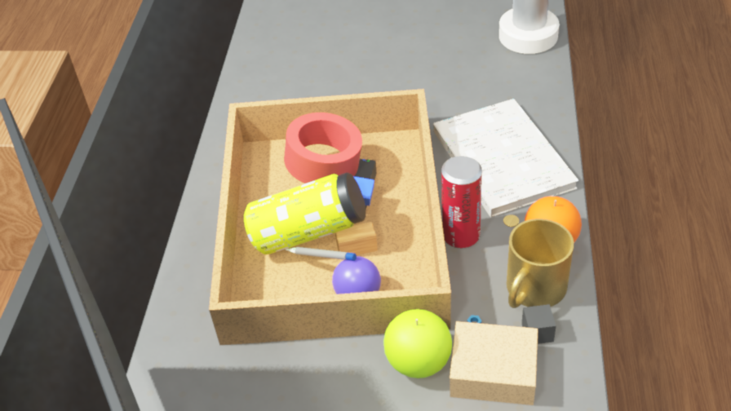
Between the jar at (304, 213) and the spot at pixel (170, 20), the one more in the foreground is the jar at (304, 213).
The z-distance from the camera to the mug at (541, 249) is 1.24 m.
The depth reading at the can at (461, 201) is 1.21 m.
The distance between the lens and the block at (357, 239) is 1.26 m.
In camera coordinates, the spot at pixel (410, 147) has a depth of 1.43 m.
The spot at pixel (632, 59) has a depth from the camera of 2.63 m.
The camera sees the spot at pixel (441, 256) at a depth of 1.18 m.
